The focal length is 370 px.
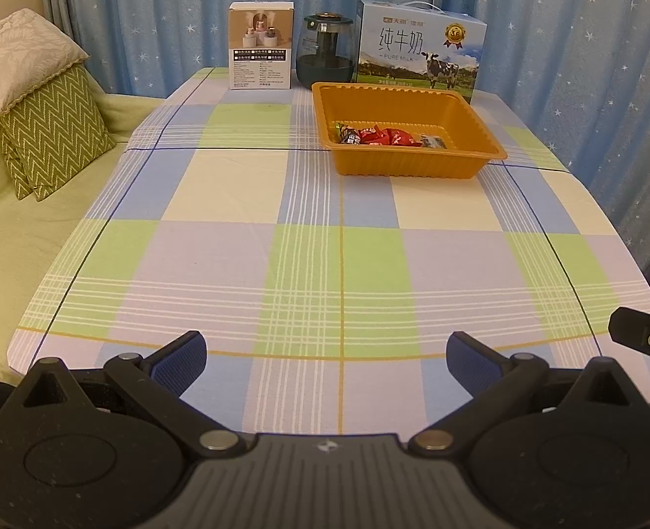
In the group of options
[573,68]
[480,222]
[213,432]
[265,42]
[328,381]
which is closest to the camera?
[213,432]

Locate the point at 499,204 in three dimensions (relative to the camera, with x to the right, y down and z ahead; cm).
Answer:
(25.7, -8.6, 49.3)

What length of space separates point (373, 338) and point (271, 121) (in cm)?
44.8

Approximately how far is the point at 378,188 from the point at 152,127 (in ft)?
1.380

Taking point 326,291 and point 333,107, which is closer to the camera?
point 326,291

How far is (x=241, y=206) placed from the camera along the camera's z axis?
0.451 m

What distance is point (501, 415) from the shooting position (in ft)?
0.222

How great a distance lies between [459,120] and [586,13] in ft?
2.016

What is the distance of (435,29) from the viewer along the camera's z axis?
2.067 feet

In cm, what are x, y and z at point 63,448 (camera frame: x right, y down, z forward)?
(-4.8, 3.5, 4.9)

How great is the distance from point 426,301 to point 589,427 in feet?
1.034

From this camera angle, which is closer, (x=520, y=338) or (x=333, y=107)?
(x=520, y=338)

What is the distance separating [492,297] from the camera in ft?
1.224

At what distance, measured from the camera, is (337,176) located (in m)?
0.508

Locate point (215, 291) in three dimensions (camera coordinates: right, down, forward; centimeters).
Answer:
(-11.0, 2.8, 35.8)

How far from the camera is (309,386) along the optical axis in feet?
0.975

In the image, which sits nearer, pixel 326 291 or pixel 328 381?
pixel 328 381

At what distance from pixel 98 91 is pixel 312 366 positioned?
1450 mm

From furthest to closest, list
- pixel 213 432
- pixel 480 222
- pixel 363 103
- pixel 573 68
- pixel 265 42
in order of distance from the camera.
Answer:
pixel 573 68 > pixel 265 42 > pixel 363 103 > pixel 480 222 > pixel 213 432

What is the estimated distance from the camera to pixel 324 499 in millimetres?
48

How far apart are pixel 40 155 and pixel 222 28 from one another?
72.8cm

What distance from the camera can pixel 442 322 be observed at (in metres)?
0.347

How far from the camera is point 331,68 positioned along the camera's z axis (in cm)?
68.6
